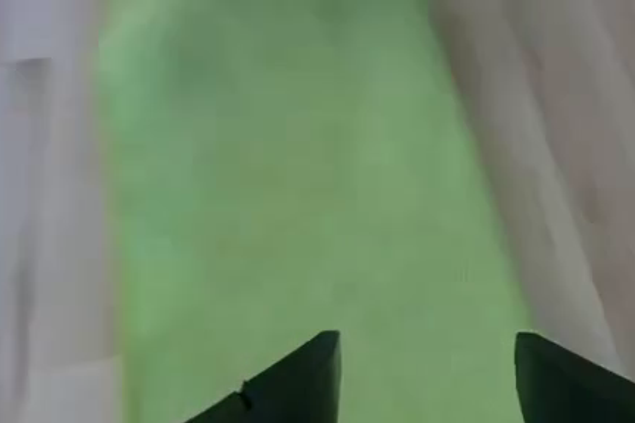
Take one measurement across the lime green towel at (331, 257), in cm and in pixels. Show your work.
True size ≈ 15.5 cm
Endpoints: (120, 276), (500, 242)
Apparent size = √((500 - 120)² + (276 - 242)²) = 382 px
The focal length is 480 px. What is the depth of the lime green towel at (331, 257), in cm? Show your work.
Distance from the camera = focal length · true size / apparent size = 480 · 15.5 / 382 = 19.5 cm
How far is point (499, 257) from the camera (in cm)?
18.9
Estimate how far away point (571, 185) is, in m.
0.198
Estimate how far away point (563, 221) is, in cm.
19.3
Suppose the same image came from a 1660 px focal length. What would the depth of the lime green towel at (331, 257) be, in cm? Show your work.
Distance from the camera = focal length · true size / apparent size = 1660 · 15.5 / 382 = 67.4 cm
